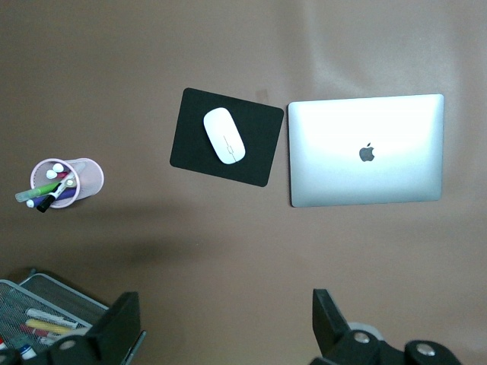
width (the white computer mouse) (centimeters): 6
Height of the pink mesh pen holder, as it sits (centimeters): 9
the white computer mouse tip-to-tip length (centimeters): 11
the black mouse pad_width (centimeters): 21
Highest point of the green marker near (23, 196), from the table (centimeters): 13
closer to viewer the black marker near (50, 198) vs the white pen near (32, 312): black marker
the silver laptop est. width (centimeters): 21
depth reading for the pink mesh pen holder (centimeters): 58
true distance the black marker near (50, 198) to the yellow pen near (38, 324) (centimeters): 30
